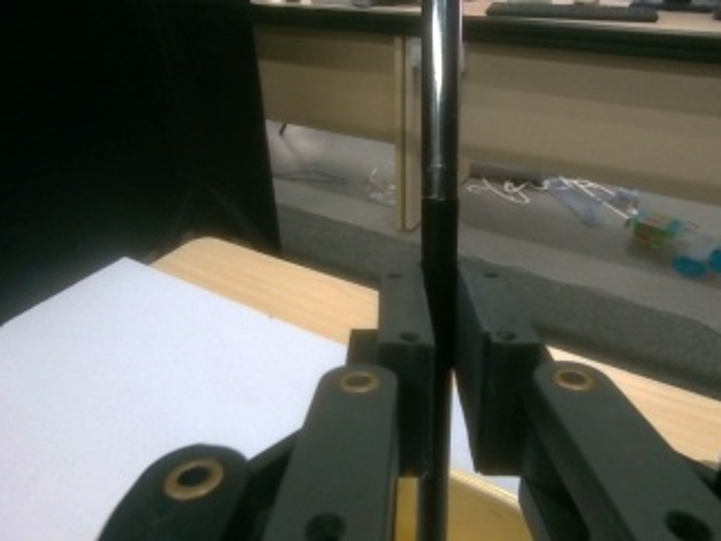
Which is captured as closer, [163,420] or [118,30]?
[163,420]

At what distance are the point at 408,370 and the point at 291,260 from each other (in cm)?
174.2

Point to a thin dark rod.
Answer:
(435, 226)

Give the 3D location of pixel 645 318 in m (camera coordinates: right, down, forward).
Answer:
(0.860, 0.146, 1.416)

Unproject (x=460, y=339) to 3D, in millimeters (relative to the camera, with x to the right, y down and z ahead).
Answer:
(19, 13, 92)

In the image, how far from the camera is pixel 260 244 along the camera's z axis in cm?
150.0

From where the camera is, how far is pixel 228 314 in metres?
0.449

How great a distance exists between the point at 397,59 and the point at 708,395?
1293mm

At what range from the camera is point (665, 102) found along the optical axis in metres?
1.246

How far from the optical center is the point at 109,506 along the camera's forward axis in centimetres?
30.0

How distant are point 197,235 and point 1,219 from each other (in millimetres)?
534

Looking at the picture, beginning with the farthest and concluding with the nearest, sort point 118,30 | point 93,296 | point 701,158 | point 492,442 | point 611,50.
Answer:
point 701,158 → point 118,30 → point 611,50 → point 93,296 → point 492,442

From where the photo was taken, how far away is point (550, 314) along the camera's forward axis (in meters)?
1.473

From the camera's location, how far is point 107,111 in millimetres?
1081

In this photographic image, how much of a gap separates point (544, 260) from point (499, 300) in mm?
1730

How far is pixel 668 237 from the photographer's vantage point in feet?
5.554

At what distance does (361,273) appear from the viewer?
1.703m

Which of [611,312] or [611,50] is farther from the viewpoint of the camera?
[611,312]
